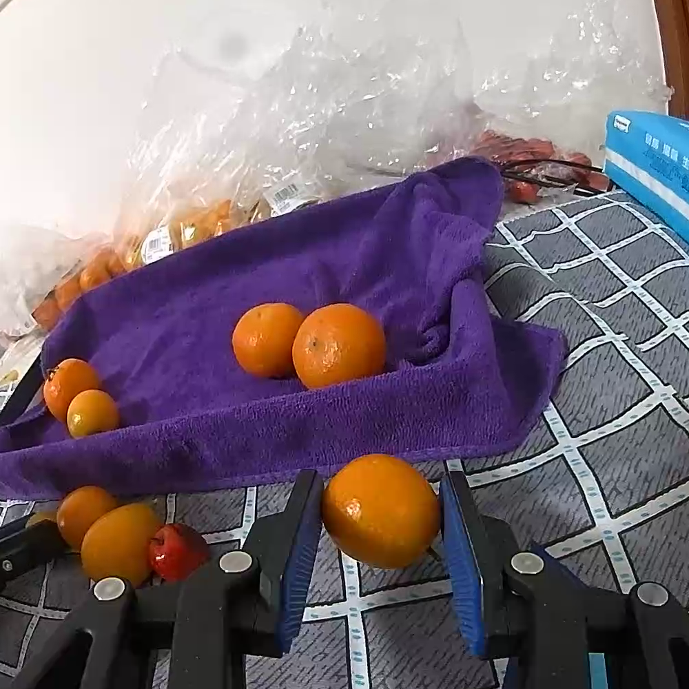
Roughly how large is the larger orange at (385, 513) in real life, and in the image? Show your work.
Physical size ≈ 3.2 cm
Endpoints: (329, 482), (434, 540)
Size in the image = √((434 - 329)² + (540 - 482)²) = 120 px
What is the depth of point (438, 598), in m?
0.12
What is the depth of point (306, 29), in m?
0.34
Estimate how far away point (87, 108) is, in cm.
35.5
